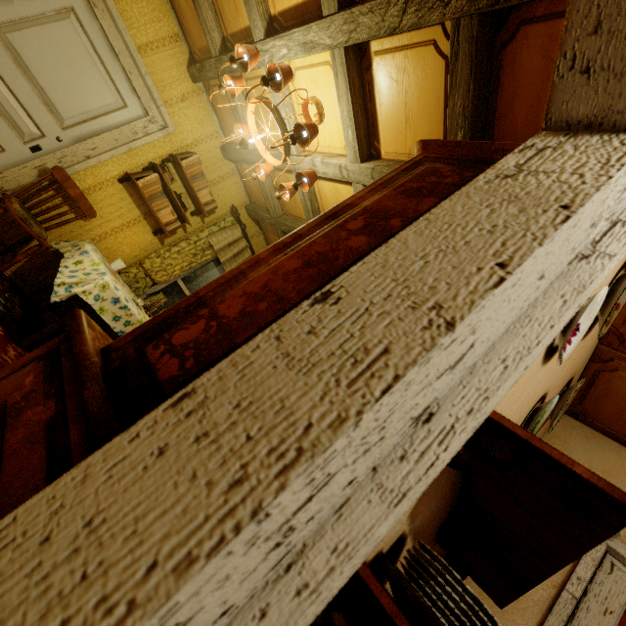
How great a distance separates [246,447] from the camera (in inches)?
14.6

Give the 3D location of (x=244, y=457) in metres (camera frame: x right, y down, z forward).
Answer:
(-0.08, 0.17, 0.36)

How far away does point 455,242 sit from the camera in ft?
1.83

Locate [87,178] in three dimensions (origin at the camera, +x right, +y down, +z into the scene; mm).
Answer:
(-2469, -1473, 3428)

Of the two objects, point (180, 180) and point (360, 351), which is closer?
point (360, 351)

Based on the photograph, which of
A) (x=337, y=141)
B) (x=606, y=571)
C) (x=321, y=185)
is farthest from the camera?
(x=321, y=185)

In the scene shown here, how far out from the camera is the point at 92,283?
261 cm

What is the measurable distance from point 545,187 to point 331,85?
7.21 ft

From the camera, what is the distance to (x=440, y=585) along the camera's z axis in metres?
0.65

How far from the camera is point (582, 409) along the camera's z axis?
2201 mm

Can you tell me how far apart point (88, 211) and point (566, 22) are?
413cm

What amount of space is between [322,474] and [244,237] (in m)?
4.56

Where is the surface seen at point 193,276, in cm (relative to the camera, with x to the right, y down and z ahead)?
(-179, -55, 468)

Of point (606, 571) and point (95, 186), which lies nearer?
point (606, 571)

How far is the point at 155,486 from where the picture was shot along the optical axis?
364 millimetres

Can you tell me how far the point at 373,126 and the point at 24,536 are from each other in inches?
99.4

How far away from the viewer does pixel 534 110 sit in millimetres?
1445

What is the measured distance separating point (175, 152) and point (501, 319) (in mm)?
4338

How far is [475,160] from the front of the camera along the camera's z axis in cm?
98

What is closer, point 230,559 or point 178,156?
point 230,559

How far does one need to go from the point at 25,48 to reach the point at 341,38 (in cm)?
304

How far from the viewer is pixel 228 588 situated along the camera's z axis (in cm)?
34

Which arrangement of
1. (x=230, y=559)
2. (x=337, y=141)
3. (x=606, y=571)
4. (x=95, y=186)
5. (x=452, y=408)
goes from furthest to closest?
(x=95, y=186) > (x=337, y=141) > (x=606, y=571) > (x=452, y=408) > (x=230, y=559)
